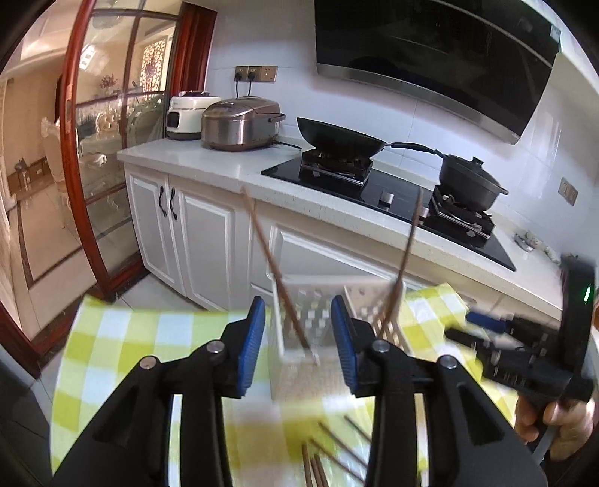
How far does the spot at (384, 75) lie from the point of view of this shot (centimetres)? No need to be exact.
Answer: 66 centimetres
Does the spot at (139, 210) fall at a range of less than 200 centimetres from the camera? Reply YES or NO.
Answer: YES
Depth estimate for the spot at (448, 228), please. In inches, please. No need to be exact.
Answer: 21 inches
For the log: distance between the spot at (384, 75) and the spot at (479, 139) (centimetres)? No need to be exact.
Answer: 50 centimetres
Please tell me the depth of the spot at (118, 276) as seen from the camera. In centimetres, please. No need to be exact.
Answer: 108 centimetres
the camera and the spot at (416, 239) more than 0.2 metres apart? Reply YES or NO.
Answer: YES
